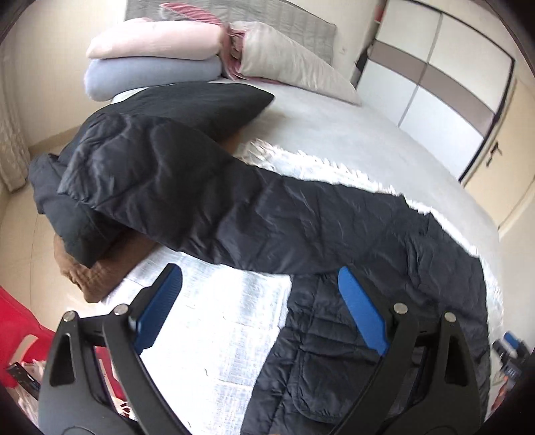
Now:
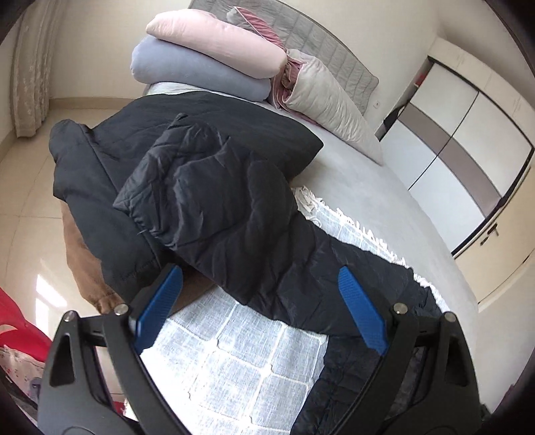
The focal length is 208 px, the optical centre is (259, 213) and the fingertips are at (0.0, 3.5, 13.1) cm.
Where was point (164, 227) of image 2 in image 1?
[88, 195]
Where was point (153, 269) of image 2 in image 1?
[92, 231]
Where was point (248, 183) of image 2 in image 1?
[153, 145]
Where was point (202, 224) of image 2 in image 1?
[113, 185]
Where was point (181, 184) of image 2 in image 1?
[96, 162]
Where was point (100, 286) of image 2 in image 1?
[69, 260]
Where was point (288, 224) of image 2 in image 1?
[215, 170]
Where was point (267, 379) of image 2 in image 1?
[219, 327]
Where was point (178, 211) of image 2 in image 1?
[96, 181]
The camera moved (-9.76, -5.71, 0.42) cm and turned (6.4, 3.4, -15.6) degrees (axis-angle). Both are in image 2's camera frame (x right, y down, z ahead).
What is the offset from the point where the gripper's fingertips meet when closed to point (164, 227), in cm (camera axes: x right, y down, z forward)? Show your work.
Same point in image 1: (88, 195)
Lens distortion: too large to triangulate
Depth ≈ 14.9 cm
Right of the camera ≈ -7.4 cm
Down from the camera ≈ 1.1 cm
From the fingertips = (right, down, depth) − fingertips = (-7.4, 1.1, 14.9) − (0.0, 3.5, 13.1) = (-7.4, -2.4, 1.8) cm
Between the fingers? no
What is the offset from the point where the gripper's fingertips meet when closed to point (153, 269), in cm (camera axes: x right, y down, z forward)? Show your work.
Same point in image 1: (92, 231)
Lens distortion: too large to triangulate
Depth ≈ 15.5 cm
Right of the camera ≈ -9.0 cm
Down from the camera ≈ 4.8 cm
From the fingertips = (right, down, depth) − fingertips = (-9.0, 4.8, 15.5) − (0.0, 3.5, 13.1) = (-9.0, 1.3, 2.4) cm
Between the fingers? no
